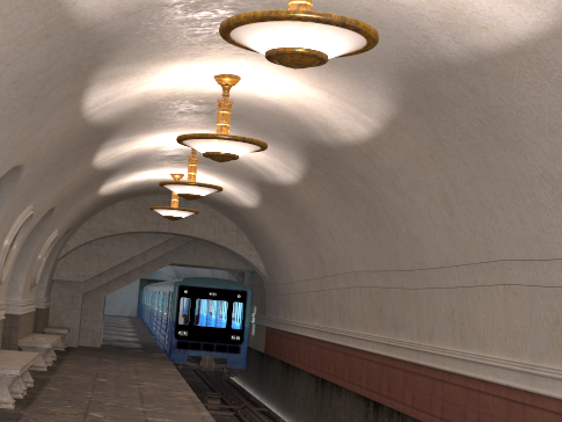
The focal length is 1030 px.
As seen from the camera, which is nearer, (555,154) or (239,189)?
(555,154)

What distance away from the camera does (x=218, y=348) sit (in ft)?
92.7

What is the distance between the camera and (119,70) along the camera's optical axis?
32.8 feet

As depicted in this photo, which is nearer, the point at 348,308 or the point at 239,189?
the point at 348,308

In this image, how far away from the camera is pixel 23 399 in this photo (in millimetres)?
13716

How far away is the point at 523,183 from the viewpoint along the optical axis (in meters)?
9.06

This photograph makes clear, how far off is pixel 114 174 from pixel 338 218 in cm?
496

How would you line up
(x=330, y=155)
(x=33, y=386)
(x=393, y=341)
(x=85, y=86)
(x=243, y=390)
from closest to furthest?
(x=85, y=86) → (x=330, y=155) → (x=393, y=341) → (x=33, y=386) → (x=243, y=390)

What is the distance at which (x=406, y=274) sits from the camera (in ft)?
44.6

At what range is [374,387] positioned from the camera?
50.2ft

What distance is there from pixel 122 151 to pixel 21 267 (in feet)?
12.4

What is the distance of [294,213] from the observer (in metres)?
18.6

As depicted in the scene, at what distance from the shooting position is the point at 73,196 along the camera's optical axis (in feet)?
59.6

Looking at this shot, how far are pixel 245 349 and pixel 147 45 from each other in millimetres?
19788

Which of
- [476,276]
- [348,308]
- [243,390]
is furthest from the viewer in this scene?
[243,390]

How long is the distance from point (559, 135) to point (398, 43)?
1.54 metres

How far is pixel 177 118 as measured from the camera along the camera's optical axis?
46.1 feet

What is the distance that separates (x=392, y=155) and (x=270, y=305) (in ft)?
48.1

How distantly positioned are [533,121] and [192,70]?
160 inches

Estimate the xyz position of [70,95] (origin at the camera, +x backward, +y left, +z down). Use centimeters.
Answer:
(-995, 207, -113)

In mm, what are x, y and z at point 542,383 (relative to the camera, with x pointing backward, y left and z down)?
(-9493, -2318, 1528)

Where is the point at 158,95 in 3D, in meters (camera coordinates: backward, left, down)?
(-12.07, 1.45, -1.37)

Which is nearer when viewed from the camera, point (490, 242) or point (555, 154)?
point (555, 154)
